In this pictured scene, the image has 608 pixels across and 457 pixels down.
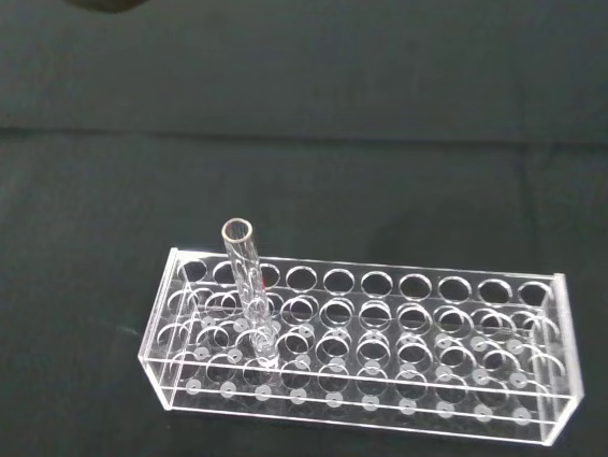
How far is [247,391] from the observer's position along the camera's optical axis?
0.439 m

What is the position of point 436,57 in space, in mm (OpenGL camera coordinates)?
(134, 173, -665)

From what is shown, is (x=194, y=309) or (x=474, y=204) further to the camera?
(x=474, y=204)

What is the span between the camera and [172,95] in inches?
25.47

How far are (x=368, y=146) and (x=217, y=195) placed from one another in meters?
0.143

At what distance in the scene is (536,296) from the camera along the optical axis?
41.1 cm

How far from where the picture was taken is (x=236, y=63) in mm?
675

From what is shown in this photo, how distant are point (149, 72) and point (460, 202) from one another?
1.125ft

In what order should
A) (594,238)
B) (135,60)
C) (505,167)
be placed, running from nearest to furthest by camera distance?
(594,238) → (505,167) → (135,60)

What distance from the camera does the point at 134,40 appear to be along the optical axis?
0.707 meters

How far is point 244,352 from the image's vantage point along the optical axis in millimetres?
430

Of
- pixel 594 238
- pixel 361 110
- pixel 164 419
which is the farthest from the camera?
pixel 361 110

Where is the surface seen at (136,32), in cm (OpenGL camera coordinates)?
(-18.2, 21.4, -71.7)

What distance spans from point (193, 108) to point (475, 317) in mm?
355

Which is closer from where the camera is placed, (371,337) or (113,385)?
(371,337)

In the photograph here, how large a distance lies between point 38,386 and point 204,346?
0.124m

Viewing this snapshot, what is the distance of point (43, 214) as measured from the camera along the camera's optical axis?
21.86 inches

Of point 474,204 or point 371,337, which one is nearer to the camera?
point 371,337

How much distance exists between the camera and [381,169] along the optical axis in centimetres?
57.0

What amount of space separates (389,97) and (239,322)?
0.299 meters

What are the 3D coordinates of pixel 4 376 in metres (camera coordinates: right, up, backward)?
(-0.208, -0.104, -0.460)

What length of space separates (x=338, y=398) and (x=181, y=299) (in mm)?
121

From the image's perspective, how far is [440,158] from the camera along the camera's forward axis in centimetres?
57.5
